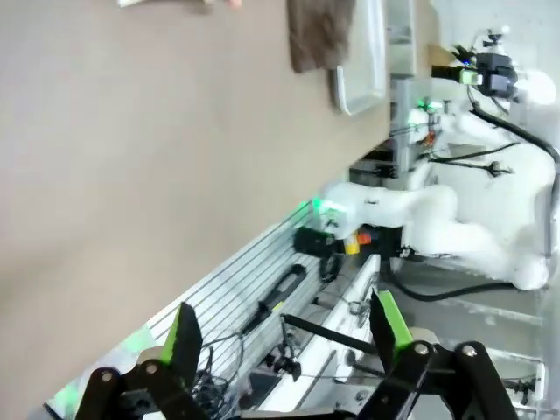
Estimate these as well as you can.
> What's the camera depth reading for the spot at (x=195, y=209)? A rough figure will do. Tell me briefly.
Maybe 392 mm.
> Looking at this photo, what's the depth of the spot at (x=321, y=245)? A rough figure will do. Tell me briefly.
About 911 mm.
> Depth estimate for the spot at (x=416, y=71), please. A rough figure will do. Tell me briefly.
Close to 1774 mm.
